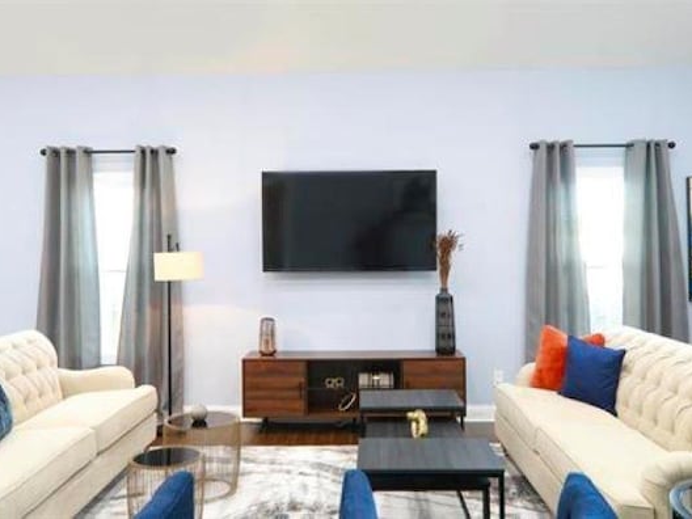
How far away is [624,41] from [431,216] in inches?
84.2

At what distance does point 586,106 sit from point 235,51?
9.97 ft

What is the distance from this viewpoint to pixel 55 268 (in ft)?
18.5

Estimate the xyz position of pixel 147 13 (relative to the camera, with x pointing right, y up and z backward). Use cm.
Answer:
(-157, 194, -522)

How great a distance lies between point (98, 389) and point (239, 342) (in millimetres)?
1469

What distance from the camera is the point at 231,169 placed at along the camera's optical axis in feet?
18.8

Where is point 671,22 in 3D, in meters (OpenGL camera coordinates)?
(2.61, 1.90, -5.26)

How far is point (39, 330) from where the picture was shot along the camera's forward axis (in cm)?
561

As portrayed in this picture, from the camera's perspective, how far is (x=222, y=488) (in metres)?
3.90

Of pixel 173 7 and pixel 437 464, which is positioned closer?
pixel 437 464

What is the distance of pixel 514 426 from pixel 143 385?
9.15 feet

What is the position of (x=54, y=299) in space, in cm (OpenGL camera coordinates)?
(-249, -34, -565)

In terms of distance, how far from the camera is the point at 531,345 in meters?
5.55

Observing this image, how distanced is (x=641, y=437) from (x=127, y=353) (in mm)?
4015

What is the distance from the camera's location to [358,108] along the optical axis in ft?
18.7

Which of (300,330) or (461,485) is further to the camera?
(300,330)

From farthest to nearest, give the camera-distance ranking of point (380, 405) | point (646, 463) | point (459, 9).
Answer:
1. point (459, 9)
2. point (380, 405)
3. point (646, 463)

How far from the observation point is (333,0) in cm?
506

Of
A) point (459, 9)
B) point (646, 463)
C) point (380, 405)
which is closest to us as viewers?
point (646, 463)

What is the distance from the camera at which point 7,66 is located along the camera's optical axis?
18.8 ft

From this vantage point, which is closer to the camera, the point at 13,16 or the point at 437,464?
the point at 437,464

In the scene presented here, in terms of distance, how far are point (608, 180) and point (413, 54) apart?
2025mm

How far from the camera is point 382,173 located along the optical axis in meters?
5.58
